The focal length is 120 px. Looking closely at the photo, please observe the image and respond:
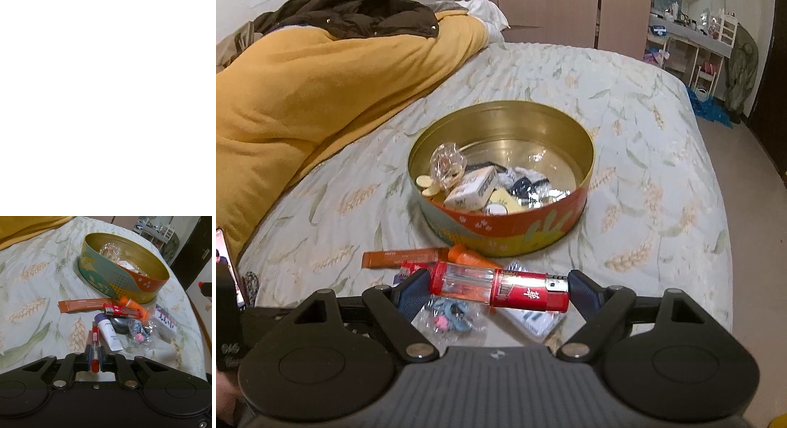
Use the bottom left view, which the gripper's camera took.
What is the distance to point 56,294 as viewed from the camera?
0.222 metres

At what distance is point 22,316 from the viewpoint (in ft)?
0.547

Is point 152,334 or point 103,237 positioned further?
point 103,237

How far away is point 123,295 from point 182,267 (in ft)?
8.400

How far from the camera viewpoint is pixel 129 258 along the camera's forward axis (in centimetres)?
42.7

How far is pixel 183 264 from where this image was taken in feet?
6.425

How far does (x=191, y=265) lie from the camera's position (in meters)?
1.749

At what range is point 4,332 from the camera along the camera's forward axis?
13.9cm

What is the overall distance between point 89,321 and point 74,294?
68 mm

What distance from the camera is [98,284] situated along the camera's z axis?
0.906 feet

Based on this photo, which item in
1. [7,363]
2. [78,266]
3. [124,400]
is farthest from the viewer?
[78,266]

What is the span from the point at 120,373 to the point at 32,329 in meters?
0.153

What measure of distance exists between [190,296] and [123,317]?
227.8cm

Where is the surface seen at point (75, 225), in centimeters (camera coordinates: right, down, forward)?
(-15.2, -53.4, 51.0)

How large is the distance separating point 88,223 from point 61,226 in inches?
10.67

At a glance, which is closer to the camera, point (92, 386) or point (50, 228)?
point (92, 386)

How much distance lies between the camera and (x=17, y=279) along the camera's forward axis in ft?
0.655

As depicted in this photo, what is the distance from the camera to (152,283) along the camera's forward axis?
252mm

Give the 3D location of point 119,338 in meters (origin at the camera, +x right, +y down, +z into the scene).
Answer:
(0.024, 0.030, 0.219)

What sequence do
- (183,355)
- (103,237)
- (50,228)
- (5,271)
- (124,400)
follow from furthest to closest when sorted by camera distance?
(50,228) > (103,237) > (183,355) > (5,271) > (124,400)

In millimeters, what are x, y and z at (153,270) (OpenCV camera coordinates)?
(175, -184, 394)

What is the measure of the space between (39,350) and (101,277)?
19.5 centimetres

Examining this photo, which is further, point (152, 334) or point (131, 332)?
point (152, 334)
